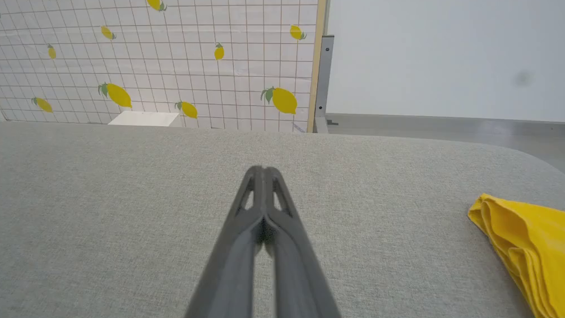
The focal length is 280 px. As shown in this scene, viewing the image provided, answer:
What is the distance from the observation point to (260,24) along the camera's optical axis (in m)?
0.783

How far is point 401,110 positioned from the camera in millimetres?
1103

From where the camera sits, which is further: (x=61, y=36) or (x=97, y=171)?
(x=61, y=36)

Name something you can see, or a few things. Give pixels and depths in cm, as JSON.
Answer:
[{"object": "garment", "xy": [551, 261], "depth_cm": 21.4}]

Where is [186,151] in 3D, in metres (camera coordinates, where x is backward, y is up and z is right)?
(-0.364, 0.010, -0.128)

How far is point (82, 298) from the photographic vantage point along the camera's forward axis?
0.196 m

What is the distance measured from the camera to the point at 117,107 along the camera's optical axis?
3.166 feet

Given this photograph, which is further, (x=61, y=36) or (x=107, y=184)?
(x=61, y=36)

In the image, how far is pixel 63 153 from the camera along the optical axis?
0.353 m

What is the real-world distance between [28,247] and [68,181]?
0.312 ft

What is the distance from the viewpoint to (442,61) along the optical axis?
3.245 ft

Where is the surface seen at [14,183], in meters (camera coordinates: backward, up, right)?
(-0.295, -0.030, -0.320)

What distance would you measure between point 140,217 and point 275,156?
17.6 cm

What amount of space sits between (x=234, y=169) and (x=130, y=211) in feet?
0.404

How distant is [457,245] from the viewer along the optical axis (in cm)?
26.1

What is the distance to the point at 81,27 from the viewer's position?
79.8cm

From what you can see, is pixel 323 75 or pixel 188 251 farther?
pixel 323 75

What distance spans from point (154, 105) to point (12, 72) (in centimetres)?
56.6
